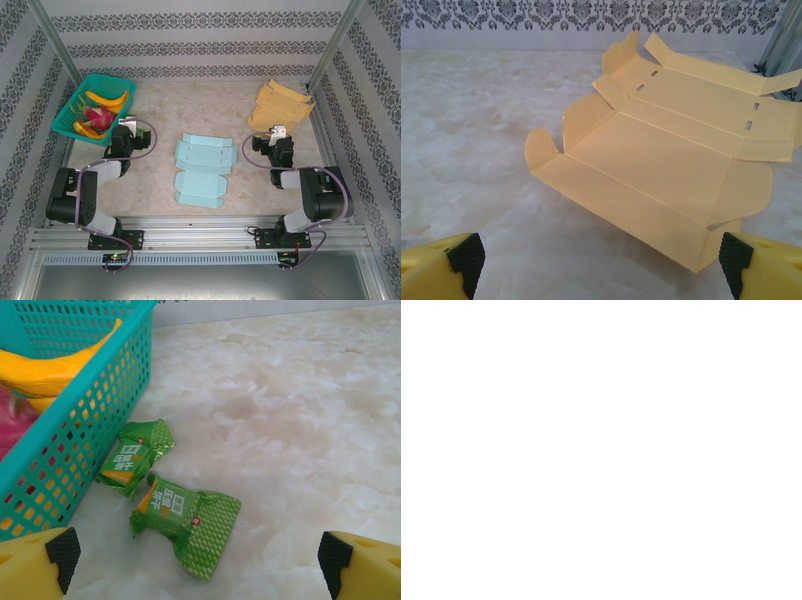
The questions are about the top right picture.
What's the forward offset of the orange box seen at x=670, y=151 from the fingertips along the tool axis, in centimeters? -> Roughly 16.4 cm
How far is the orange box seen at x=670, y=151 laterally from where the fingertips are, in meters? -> Right: 0.072 m
